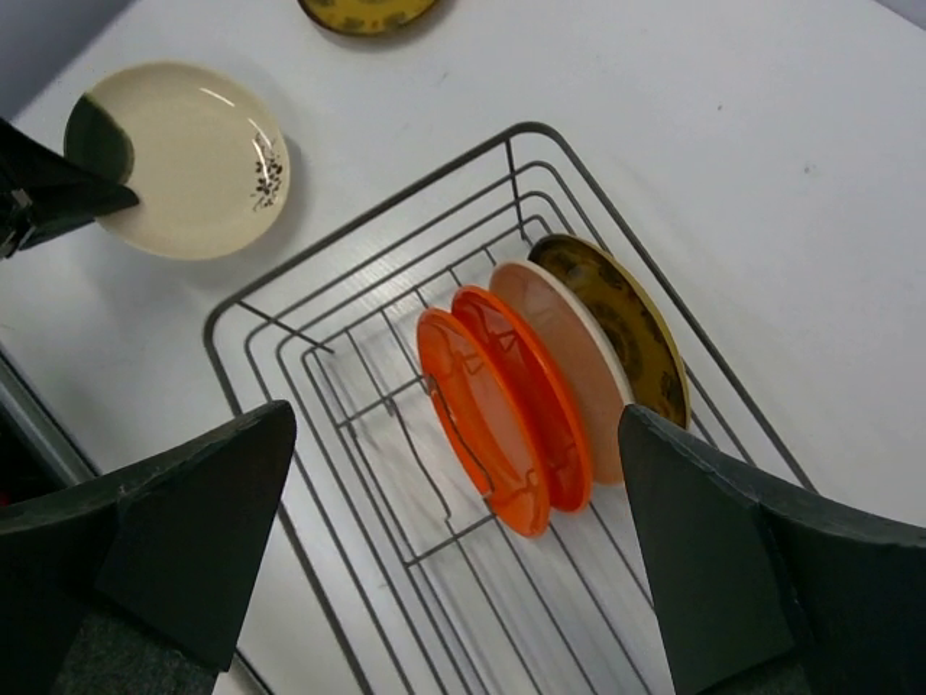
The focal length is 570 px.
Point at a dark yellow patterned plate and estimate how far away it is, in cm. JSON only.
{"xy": [634, 326], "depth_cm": 29.9}
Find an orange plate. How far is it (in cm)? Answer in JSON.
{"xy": [512, 346], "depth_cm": 29.1}
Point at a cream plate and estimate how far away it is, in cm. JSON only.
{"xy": [200, 152], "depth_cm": 45.3}
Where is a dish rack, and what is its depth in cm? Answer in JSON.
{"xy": [442, 601], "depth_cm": 39.7}
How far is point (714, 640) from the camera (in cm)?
8.8
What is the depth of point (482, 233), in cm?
44.8
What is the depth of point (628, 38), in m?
0.467
